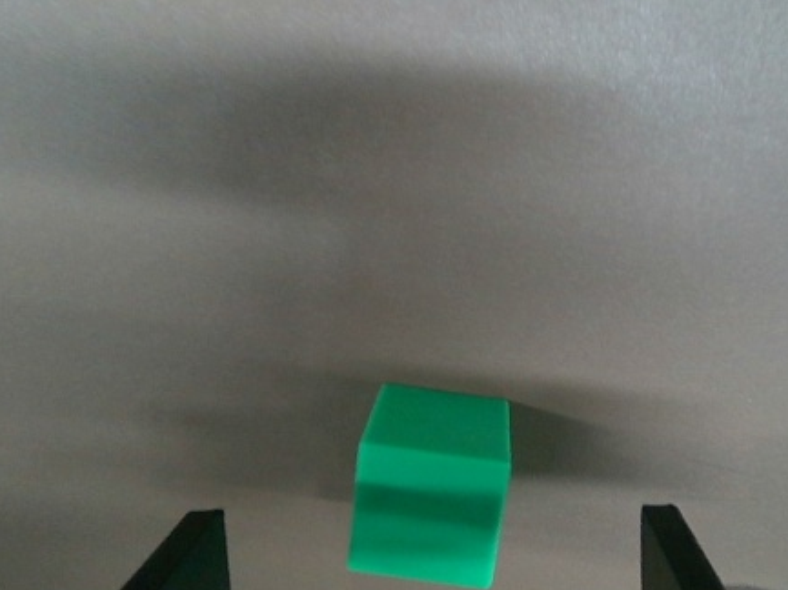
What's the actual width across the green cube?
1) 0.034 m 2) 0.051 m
1) 0.034 m
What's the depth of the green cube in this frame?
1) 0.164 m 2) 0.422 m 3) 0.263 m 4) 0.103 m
1) 0.164 m
